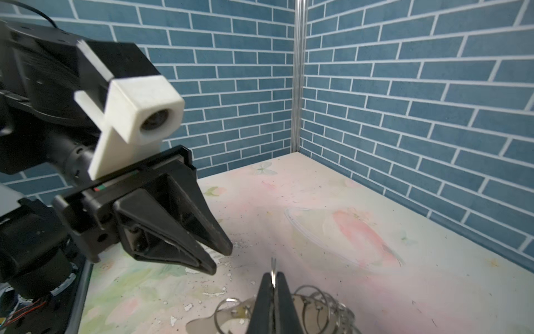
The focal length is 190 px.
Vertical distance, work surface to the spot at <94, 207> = 0.26 m
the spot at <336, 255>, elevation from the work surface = 0.00 m
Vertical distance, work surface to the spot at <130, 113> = 0.31 m
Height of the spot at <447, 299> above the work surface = 0.00 m
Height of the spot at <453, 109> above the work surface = 0.25 m
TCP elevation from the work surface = 0.24 m
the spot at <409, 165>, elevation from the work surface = 0.10 m
